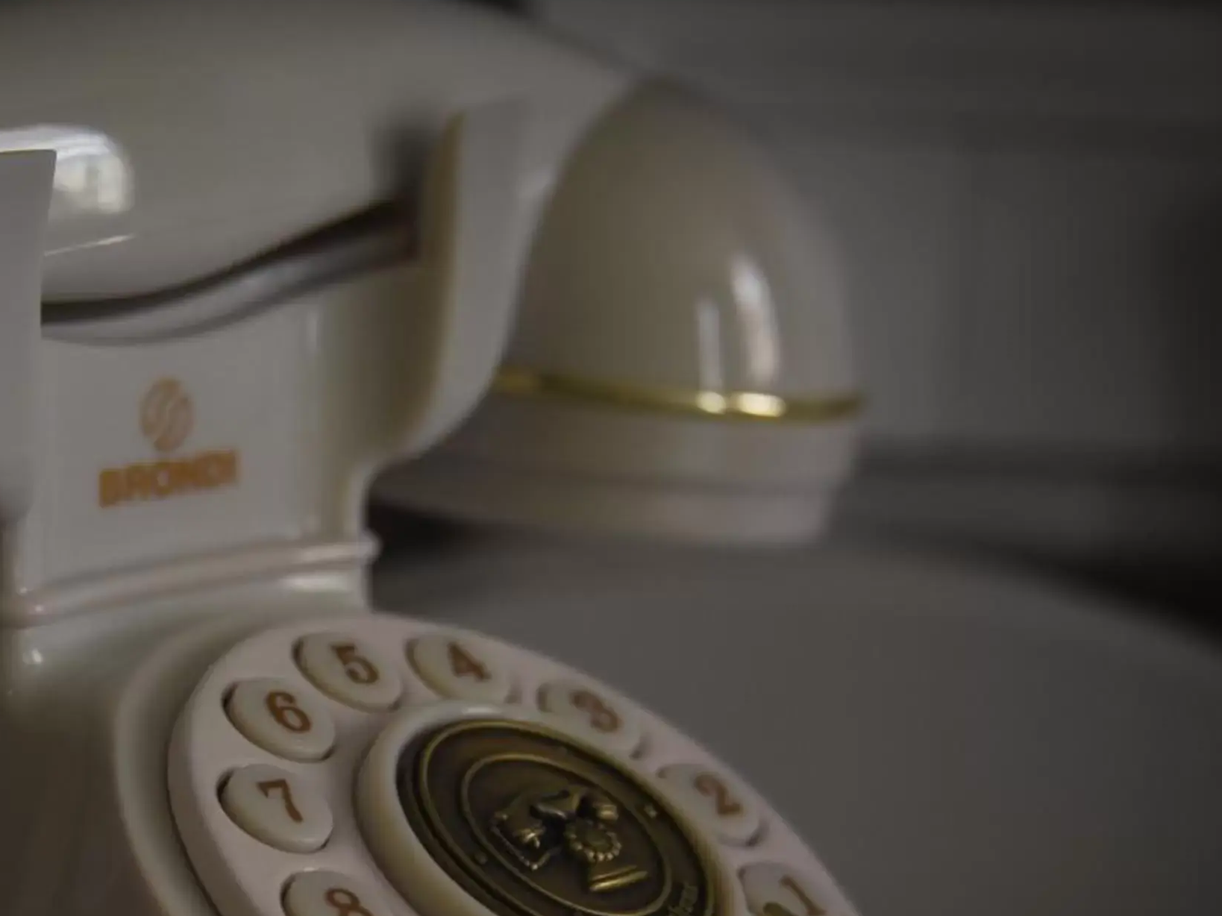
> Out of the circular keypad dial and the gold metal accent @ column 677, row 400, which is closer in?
the circular keypad dial
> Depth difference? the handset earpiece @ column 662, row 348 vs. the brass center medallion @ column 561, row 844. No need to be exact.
7 cm
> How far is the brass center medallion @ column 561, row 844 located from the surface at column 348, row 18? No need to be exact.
11 cm
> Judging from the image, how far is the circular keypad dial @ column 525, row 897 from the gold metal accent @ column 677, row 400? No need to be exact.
10 cm
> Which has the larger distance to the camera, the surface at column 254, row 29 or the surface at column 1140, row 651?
the surface at column 1140, row 651
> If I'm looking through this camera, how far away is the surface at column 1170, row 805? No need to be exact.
61 cm
